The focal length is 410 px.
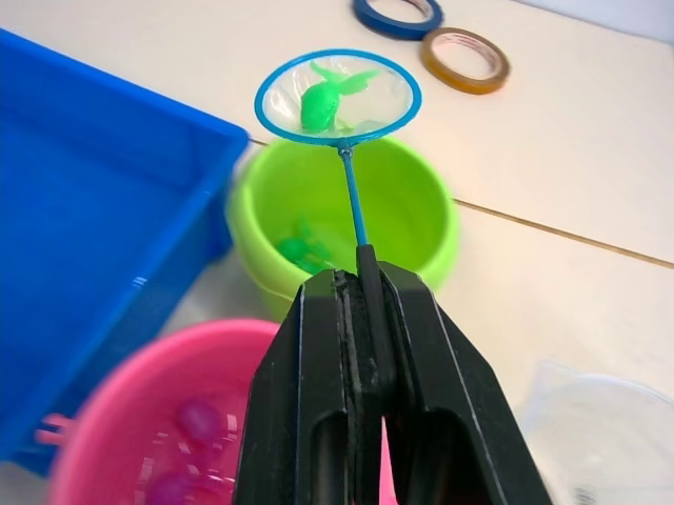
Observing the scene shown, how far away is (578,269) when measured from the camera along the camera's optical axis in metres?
0.313

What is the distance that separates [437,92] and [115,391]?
0.377m

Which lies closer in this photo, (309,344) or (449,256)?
(309,344)

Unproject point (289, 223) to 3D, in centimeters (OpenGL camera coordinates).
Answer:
(-2.8, 1.5, -24.6)

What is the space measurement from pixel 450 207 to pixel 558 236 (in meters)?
0.169

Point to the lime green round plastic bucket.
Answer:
(342, 216)

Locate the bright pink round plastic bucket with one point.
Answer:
(159, 422)

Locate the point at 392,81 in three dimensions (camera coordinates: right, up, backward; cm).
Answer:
(2.5, 7.7, -18.9)

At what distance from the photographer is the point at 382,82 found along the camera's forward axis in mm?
189

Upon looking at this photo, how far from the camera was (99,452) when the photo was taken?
0.142 metres

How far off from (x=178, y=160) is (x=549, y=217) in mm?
288

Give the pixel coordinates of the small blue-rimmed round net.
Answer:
(337, 97)

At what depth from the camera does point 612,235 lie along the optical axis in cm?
33.6

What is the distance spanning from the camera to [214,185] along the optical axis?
203 mm

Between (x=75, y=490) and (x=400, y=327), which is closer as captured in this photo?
(x=400, y=327)

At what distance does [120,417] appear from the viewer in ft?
0.495

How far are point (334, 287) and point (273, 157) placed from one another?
0.148 meters

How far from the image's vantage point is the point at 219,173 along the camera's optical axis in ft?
0.681

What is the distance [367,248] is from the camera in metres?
0.092
